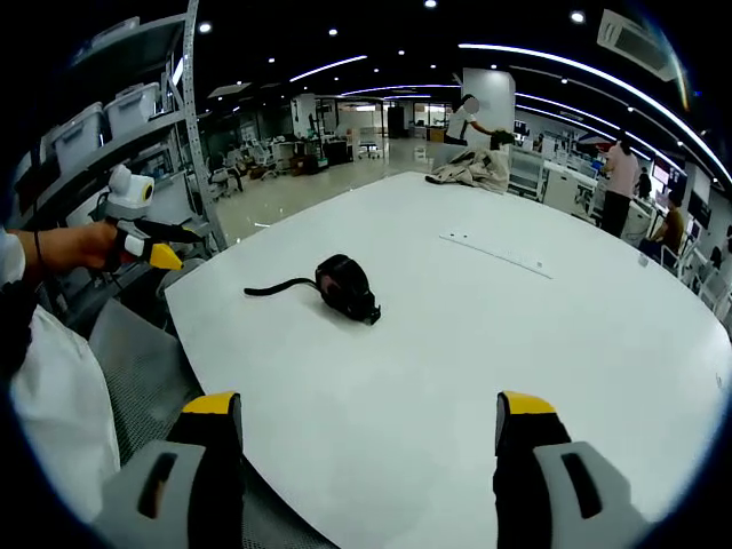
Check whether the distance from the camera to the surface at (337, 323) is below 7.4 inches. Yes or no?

no

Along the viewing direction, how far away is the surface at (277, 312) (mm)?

Roughly 390 millimeters.

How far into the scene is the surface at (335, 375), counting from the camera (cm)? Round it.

The surface at (335, 375) sits about 29 centimeters away.

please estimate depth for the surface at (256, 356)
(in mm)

About 318 millimeters from the camera.

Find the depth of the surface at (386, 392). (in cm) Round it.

Somewhere near 27 centimeters.

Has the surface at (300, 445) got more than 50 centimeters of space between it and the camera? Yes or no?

no

